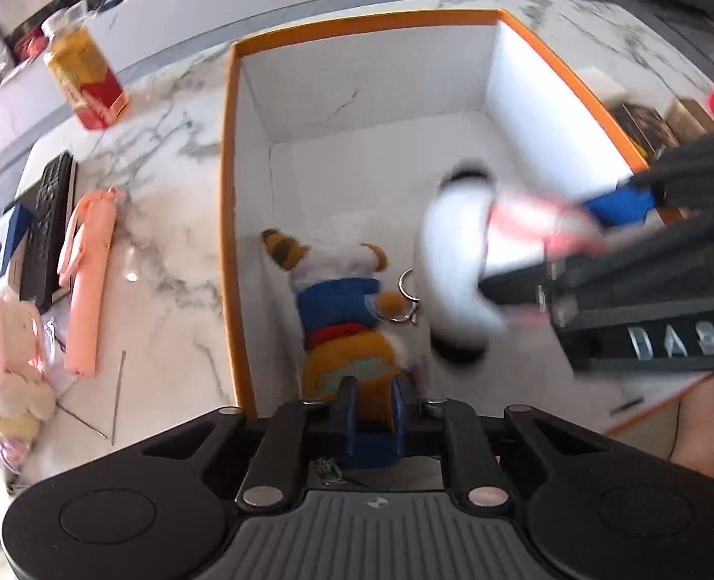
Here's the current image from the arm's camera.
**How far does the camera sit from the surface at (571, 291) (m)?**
0.093 meters

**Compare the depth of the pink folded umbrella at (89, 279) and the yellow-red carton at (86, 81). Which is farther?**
The yellow-red carton

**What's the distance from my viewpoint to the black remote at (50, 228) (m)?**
0.296 meters

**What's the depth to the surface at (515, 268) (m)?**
0.126 meters

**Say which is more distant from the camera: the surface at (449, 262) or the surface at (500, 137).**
The surface at (500, 137)

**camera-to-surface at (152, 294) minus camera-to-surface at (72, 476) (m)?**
0.225 meters

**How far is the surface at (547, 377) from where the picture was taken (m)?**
0.224 meters

